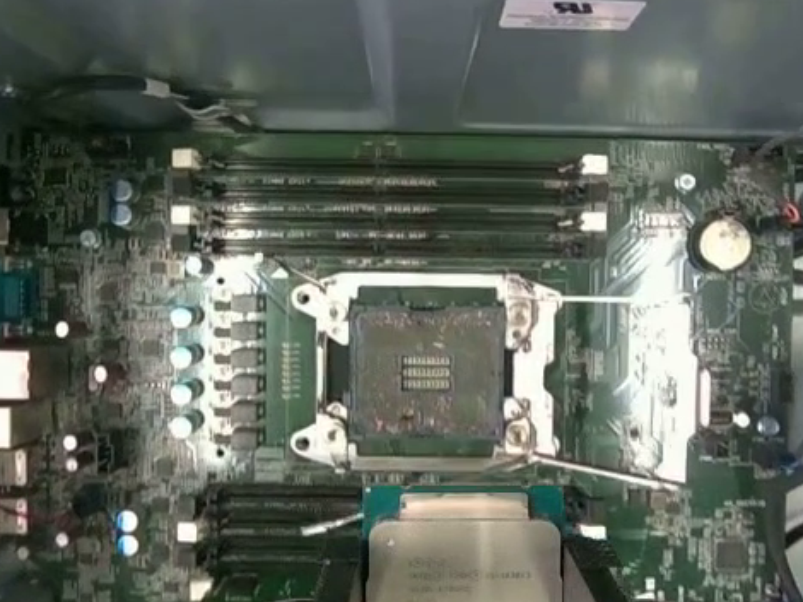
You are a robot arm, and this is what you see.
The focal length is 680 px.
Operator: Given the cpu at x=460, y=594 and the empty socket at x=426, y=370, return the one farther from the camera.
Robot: the empty socket
